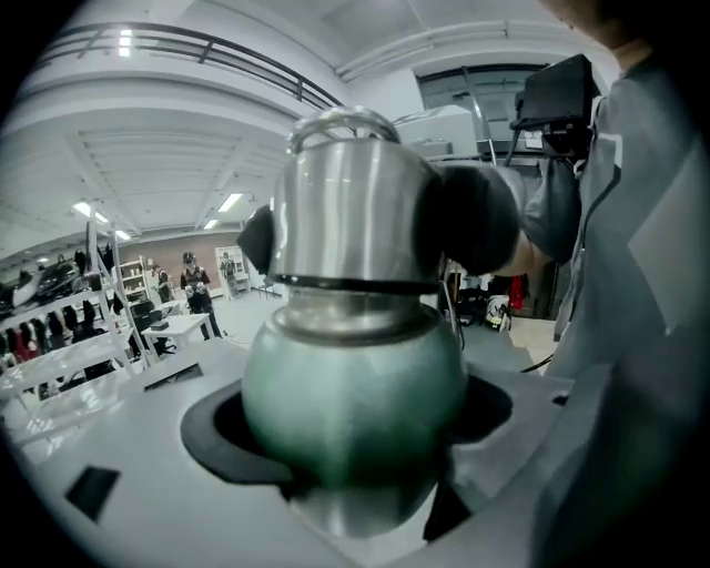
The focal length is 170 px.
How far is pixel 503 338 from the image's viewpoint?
173.1cm

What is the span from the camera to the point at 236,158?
1.67 metres

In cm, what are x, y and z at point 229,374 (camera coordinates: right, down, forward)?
(-50.0, 38.3, 52.9)

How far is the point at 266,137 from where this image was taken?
1281mm

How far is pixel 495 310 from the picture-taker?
6.251 feet

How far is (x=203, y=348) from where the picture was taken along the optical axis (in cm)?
68.4

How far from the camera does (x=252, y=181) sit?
8.894 feet

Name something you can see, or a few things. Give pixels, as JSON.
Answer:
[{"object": "travel cup", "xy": [352, 387]}]

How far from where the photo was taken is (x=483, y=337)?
1867 millimetres

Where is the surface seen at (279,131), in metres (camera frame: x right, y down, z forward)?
(-0.747, -1.493, 1.270)

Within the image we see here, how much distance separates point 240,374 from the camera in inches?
21.11
